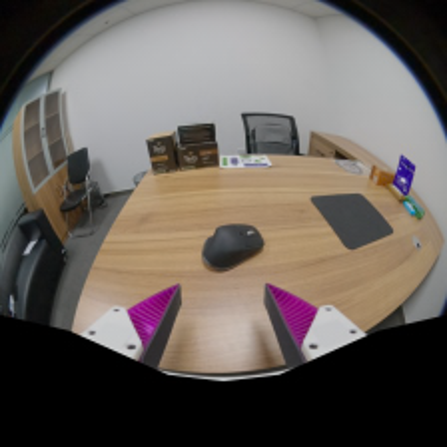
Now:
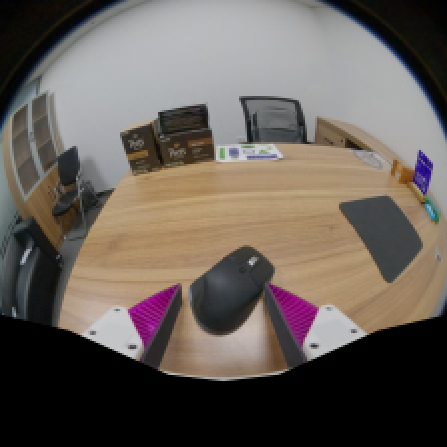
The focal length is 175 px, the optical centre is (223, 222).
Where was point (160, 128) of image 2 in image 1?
[179, 139]
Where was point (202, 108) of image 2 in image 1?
[211, 126]
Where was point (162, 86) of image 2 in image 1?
[171, 98]
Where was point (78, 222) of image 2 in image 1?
[84, 220]
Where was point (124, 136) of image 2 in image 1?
[150, 143]
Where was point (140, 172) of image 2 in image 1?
[160, 172]
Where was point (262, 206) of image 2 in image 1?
[252, 197]
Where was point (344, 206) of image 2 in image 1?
[314, 199]
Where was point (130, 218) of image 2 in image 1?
[156, 203]
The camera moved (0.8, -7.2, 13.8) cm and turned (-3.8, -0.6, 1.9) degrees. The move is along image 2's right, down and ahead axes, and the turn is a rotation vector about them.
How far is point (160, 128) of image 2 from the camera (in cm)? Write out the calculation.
Match in image 1: (179, 139)
Lens distortion: too large to triangulate
Depth by eye ≈ 40.2 cm
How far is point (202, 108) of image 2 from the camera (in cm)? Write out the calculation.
Match in image 1: (211, 126)
Lens distortion: too large to triangulate
Depth by eye ≈ 38.2 cm
